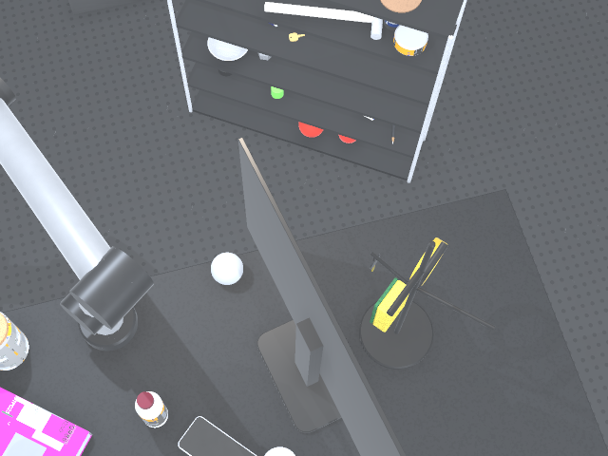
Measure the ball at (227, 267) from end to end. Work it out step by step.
Actual size: about 6.3 cm
Edge pixels: (227, 253), (227, 284)
Apparent size = 284 - 253 = 31 px
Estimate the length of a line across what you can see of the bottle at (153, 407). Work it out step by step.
Actual size: about 4.8 cm
Edge pixels: (140, 416), (162, 402)
Apparent size = sqrt((162 - 140)^2 + (416 - 402)^2) = 26 px
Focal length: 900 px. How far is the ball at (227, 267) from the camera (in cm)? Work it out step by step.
Depth = focal length * actual size / apparent size = 900 * 6.3 / 31 = 182.9 cm
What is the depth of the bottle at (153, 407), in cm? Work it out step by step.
Depth = focal length * actual size / apparent size = 900 * 4.8 / 26 = 166.2 cm
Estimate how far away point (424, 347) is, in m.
1.813
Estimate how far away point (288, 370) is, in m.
1.794
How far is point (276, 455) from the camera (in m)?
1.620
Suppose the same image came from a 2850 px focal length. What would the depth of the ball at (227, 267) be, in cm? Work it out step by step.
Depth = focal length * actual size / apparent size = 2850 * 6.3 / 31 = 579.2 cm
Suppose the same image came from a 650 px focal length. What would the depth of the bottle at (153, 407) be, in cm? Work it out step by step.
Depth = focal length * actual size / apparent size = 650 * 4.8 / 26 = 120.0 cm
